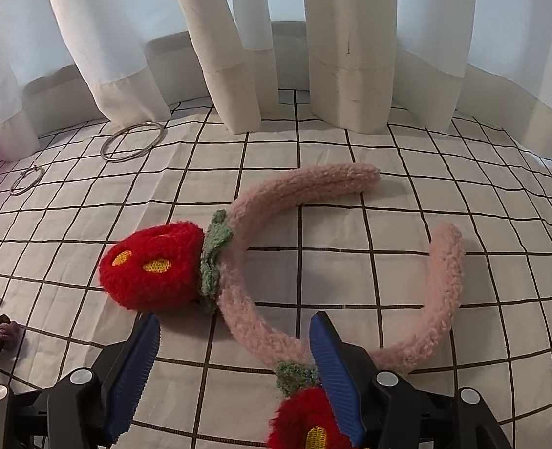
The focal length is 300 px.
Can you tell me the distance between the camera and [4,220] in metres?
0.227

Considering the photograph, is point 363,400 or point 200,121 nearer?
point 363,400

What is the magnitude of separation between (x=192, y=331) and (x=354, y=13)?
25.6 centimetres

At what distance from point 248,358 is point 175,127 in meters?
0.247

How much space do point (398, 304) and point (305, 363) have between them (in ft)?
0.263

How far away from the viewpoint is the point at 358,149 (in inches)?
10.30

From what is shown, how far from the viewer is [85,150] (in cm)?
29.1

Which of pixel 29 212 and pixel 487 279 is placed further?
pixel 29 212

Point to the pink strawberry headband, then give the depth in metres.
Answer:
(237, 274), 0.150 metres

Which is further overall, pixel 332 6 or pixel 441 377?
pixel 332 6

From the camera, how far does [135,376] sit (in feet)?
0.248

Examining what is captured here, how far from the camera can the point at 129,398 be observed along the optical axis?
0.221ft

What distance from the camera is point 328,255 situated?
19.1 centimetres

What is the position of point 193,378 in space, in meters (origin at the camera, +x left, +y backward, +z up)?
(0.042, -0.141, -0.082)

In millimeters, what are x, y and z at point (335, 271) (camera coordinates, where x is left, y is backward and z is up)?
(-37, -183, -29)

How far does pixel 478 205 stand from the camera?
0.716 ft

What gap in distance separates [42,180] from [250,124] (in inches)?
9.52

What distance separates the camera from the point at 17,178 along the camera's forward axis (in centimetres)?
27.1
